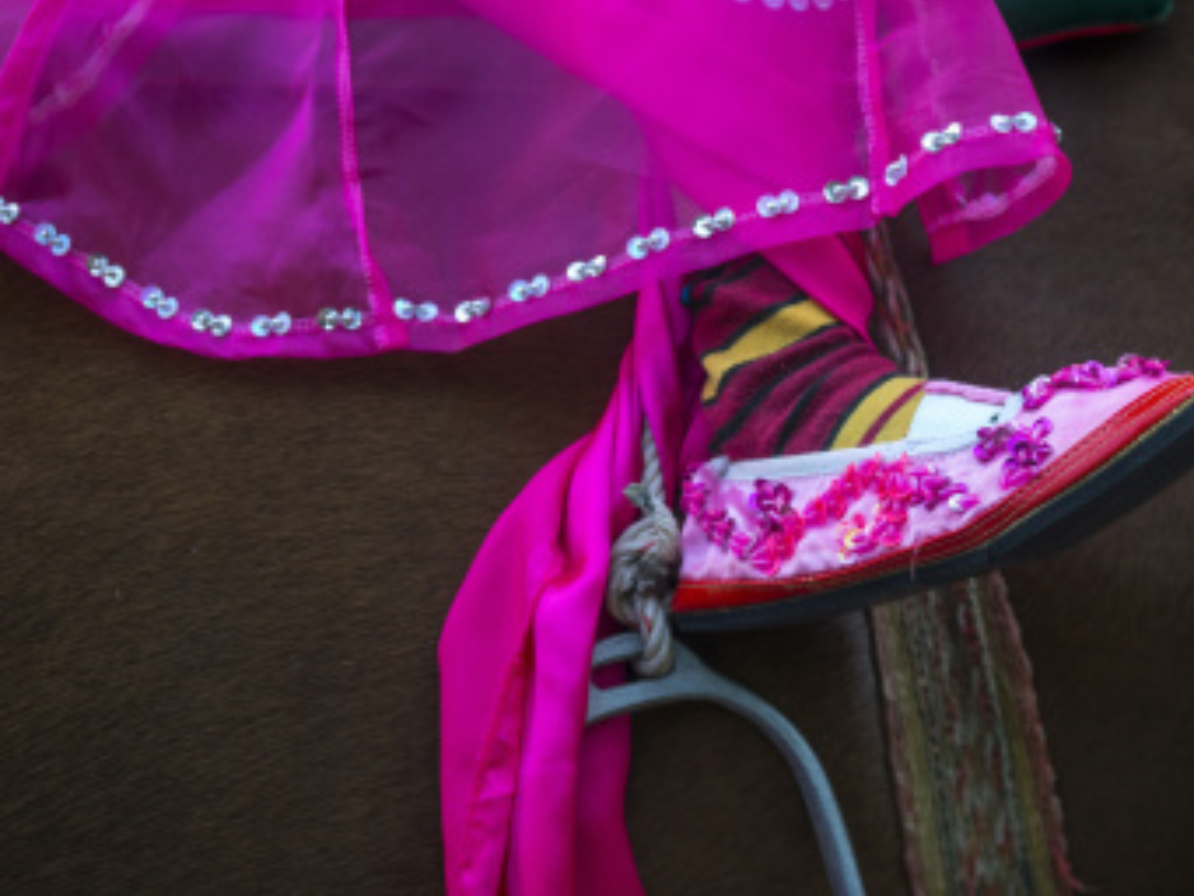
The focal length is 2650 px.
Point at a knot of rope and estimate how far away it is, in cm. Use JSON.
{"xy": [646, 565], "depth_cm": 102.5}
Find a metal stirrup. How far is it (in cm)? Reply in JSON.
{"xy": [824, 834], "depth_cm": 102.4}
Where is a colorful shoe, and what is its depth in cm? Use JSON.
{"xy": [940, 491], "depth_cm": 96.2}
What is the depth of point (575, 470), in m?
1.053
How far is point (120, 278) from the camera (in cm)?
102.0
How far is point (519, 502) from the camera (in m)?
1.043
